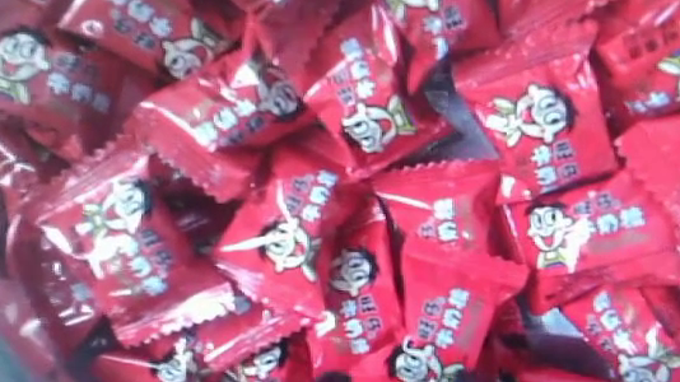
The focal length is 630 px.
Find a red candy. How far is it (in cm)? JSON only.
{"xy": [530, 91], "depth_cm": 13.0}
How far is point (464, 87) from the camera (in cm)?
13.4
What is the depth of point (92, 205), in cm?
13.8
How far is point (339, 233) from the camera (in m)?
0.147
